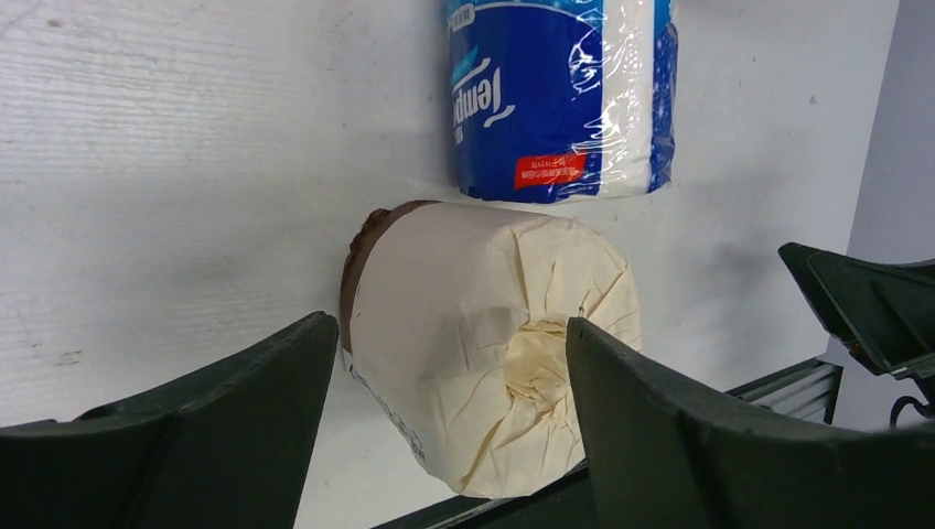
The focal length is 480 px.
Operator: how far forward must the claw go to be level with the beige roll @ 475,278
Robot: 22 millimetres
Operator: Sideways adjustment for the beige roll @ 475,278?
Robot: right by 9 millimetres
